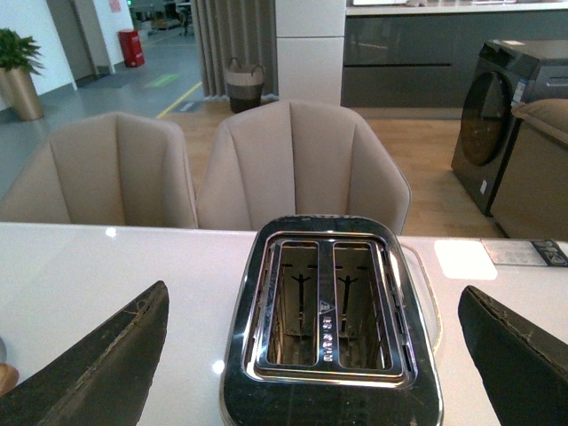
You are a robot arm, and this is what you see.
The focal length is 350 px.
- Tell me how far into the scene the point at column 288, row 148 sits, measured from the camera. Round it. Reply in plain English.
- The point at column 288, row 148 sits about 34 in away.
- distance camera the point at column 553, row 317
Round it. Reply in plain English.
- Looks like 21 in.
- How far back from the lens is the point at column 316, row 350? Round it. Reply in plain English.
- Close to 10 in.
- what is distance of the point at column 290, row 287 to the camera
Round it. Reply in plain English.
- About 16 in from the camera.
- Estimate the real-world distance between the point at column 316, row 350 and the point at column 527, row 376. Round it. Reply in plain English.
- Roughly 8 in.
